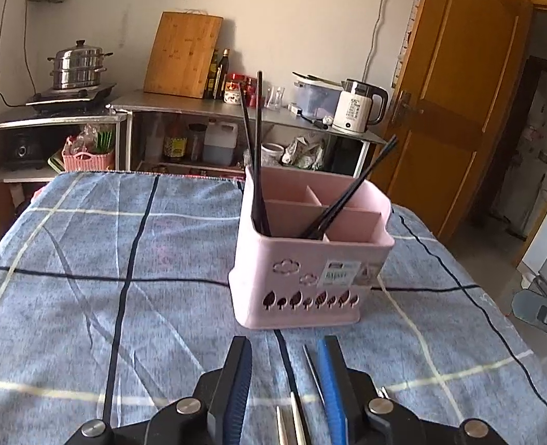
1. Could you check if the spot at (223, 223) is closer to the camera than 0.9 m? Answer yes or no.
Yes.
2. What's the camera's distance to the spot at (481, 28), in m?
1.183
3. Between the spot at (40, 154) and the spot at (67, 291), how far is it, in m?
1.260
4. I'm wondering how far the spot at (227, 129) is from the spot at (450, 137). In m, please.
1.180
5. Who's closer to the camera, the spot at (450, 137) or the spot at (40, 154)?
spot at (40, 154)
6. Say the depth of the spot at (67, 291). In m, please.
0.295
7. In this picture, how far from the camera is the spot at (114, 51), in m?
1.327
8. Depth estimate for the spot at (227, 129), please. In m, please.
1.530
